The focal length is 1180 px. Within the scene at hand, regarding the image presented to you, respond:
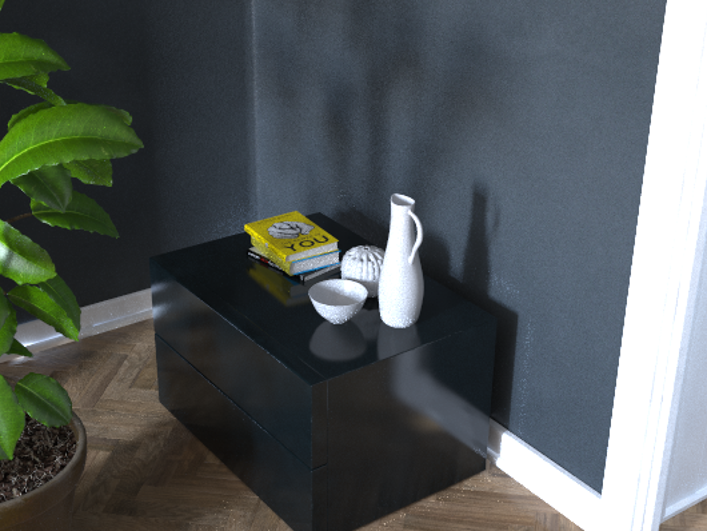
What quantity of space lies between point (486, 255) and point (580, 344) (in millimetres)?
303

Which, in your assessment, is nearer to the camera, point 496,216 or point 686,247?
point 686,247

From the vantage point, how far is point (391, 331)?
7.72ft

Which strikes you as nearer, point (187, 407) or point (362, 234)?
point (187, 407)

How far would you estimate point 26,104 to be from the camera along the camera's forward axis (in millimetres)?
2791

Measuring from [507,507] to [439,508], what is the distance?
5.7 inches

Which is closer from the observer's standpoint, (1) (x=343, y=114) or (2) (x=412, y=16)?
(2) (x=412, y=16)

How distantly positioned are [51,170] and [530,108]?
3.08 ft

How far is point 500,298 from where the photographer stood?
2.50 meters

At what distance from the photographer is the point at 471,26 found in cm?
236

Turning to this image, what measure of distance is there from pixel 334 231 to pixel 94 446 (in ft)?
2.39

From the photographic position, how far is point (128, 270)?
10.2ft

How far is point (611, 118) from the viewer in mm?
2111

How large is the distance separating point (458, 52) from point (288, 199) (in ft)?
2.82

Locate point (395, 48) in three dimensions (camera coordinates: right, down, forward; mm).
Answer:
(93, -474, 2592)

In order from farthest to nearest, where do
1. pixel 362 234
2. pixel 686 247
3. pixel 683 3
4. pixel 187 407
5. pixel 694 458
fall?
pixel 362 234, pixel 187 407, pixel 694 458, pixel 686 247, pixel 683 3

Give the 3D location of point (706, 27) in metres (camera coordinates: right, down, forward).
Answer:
(0.56, -0.38, 1.86)

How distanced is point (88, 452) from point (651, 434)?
123 cm

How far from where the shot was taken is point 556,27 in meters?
2.17

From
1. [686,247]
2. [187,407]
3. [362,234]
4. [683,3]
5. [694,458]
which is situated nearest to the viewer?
[683,3]

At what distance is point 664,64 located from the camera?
1.93m

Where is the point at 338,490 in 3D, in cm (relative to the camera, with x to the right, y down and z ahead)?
(-3, 44, 232)

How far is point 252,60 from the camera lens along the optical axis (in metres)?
3.10
